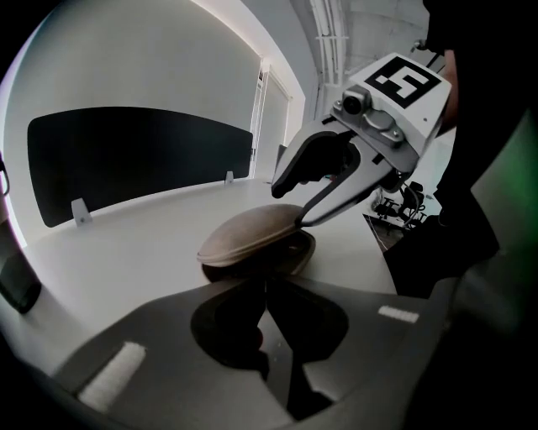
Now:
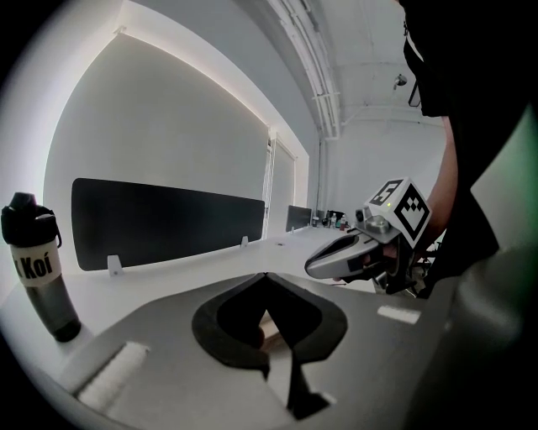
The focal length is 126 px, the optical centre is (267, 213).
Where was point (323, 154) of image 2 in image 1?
[320, 101]
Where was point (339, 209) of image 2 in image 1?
hidden
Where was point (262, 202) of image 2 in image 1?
[250, 135]
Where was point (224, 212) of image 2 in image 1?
[204, 140]
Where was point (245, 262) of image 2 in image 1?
[231, 196]
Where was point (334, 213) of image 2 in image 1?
hidden
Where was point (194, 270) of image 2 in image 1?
[170, 206]
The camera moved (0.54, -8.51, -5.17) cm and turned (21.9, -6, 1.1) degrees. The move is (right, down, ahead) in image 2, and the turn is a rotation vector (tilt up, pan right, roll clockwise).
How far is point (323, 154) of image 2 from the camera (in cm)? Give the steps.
Same point in image 1: (320, 101)
Lens distortion: too large to triangulate
Depth ≈ 233.3 cm
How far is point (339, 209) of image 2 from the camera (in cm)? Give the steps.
Same point in image 1: hidden, so can't triangulate
Depth ≈ 244.9 cm
